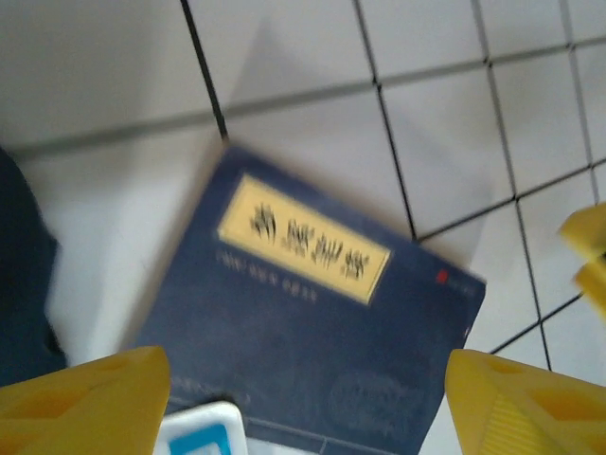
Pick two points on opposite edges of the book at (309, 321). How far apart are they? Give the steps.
Real span ~ 12.7 cm
Edge pixels: (257, 437), (359, 214)
Span in the image = sqrt((359 - 257)**2 + (437 - 214)**2) = 245 px
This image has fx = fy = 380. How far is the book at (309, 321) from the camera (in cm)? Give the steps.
Depth = focal length * real span / span in the image = 380 * 12.7 / 245 = 19.7 cm
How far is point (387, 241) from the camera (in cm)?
21.0
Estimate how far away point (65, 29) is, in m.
0.158
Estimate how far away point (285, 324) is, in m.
0.190
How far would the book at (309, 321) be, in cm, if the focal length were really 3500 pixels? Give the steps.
Depth = focal length * real span / span in the image = 3500 * 12.7 / 245 = 181.4 cm
